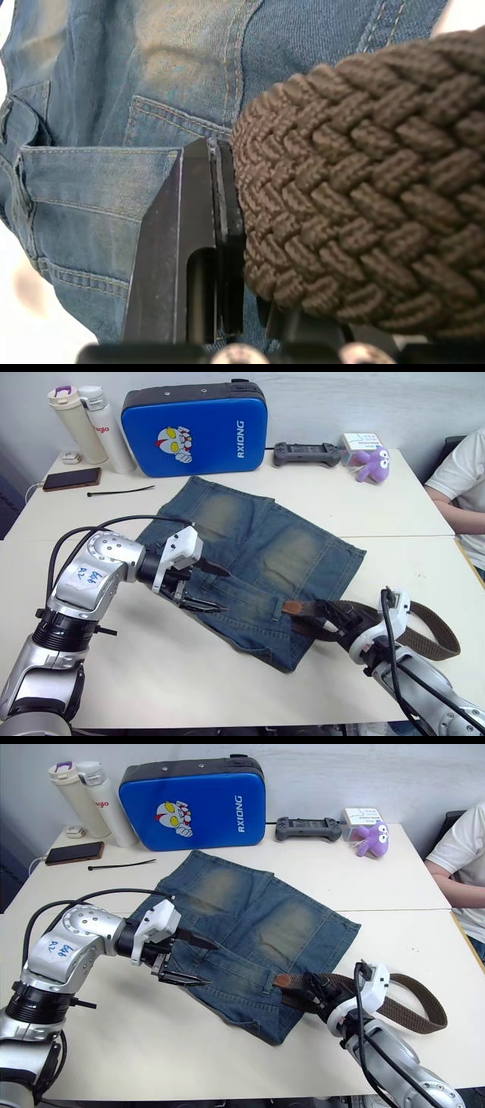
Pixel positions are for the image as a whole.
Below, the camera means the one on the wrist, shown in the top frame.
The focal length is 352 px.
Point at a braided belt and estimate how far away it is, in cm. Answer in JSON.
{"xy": [356, 204], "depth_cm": 5.6}
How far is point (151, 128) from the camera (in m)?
0.201
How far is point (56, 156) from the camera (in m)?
0.249
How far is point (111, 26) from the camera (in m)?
0.262
